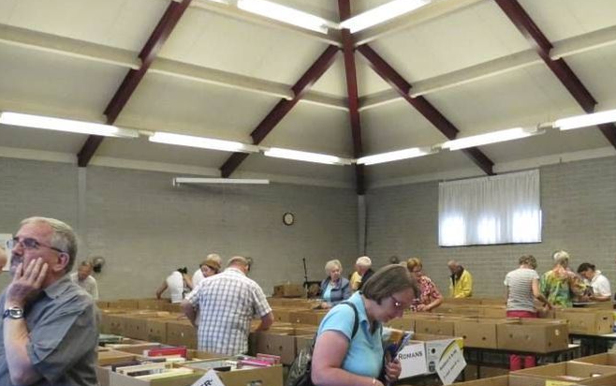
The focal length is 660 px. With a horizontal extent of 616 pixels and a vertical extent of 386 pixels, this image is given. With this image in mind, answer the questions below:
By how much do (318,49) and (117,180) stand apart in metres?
4.54

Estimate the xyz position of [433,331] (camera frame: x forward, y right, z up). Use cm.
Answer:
(639, 124, -136)

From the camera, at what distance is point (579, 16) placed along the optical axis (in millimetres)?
8686

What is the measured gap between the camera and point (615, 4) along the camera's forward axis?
8266 millimetres

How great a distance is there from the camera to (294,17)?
7.01m

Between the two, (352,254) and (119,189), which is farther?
(352,254)

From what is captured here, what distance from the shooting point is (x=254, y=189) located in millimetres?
14107

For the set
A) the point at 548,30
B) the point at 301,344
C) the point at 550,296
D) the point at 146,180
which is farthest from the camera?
the point at 146,180

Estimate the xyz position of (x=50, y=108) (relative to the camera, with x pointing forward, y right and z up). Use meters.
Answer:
(10.74, -3.99, 1.31)

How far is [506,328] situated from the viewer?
217 inches

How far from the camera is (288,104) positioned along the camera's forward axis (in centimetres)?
1187

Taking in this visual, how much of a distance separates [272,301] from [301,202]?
4396 millimetres

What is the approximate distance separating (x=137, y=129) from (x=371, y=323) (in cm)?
917

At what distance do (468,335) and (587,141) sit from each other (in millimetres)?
6719

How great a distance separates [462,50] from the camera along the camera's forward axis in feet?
33.6

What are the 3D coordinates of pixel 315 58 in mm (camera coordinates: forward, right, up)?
(11237, 144, 2264)

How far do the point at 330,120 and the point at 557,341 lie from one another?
838cm

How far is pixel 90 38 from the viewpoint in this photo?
956 centimetres

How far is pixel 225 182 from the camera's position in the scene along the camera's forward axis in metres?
13.5

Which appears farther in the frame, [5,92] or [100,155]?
[100,155]

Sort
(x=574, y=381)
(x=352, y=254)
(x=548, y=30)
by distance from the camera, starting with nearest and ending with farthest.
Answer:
(x=574, y=381)
(x=548, y=30)
(x=352, y=254)

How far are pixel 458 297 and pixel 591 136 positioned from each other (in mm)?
4101

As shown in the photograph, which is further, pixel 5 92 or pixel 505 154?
pixel 505 154
